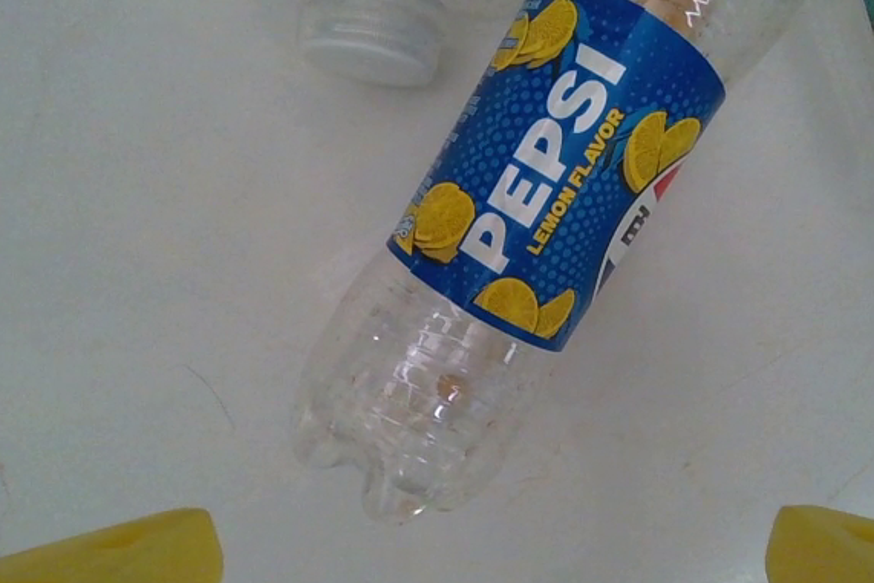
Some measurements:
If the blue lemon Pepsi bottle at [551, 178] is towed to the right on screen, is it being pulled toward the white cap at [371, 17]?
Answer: No
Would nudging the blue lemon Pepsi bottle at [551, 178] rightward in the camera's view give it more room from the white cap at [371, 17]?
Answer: Yes
